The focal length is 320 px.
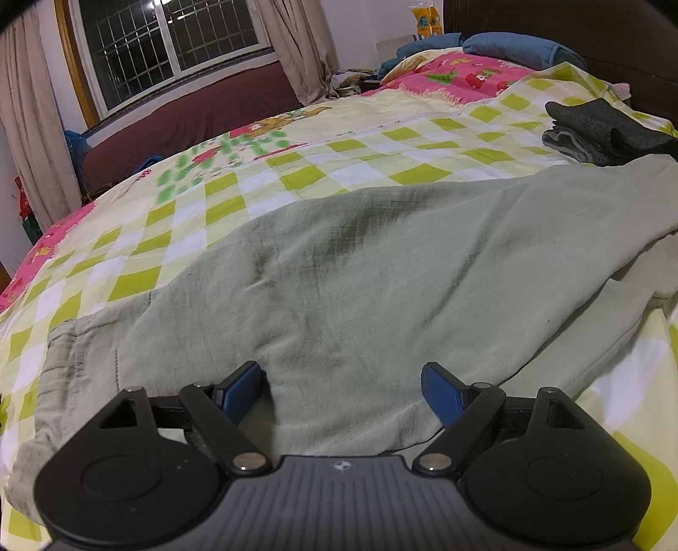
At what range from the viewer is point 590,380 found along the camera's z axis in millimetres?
118

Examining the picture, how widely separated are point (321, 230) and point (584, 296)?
0.171 meters

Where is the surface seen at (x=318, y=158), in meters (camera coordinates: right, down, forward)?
(-0.033, -0.208, 0.458)

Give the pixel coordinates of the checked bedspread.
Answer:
[296, 169]

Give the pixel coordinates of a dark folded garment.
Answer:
(601, 131)

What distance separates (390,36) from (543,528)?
2.496m

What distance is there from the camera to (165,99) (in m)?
1.635

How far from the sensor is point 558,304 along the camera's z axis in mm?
151

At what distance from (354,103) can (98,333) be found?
2.807 ft

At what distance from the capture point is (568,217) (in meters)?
0.205

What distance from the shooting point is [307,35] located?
157.0cm

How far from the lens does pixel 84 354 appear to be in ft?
0.589

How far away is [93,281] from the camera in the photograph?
29.8cm

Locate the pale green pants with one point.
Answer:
[360,271]

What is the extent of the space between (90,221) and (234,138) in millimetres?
489

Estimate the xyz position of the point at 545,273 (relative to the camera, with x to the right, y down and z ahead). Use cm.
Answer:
(13.1, -1.2, 17.1)

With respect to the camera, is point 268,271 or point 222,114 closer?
point 268,271

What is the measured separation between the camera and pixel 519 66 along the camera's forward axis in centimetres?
60.2

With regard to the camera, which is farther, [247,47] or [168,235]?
[247,47]

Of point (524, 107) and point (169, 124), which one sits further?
point (169, 124)
